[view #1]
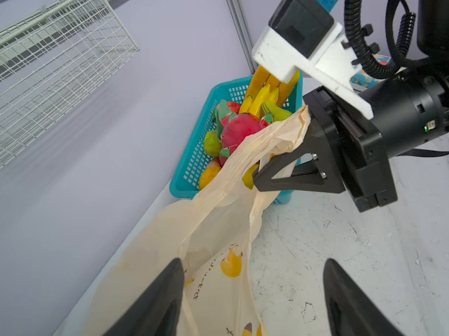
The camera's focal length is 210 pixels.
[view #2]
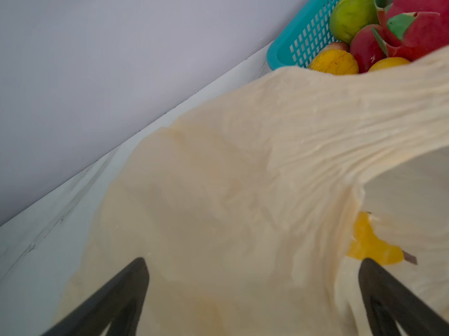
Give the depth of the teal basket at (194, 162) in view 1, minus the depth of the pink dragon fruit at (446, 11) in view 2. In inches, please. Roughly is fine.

12 in

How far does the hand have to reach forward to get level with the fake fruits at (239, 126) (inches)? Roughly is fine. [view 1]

12 in

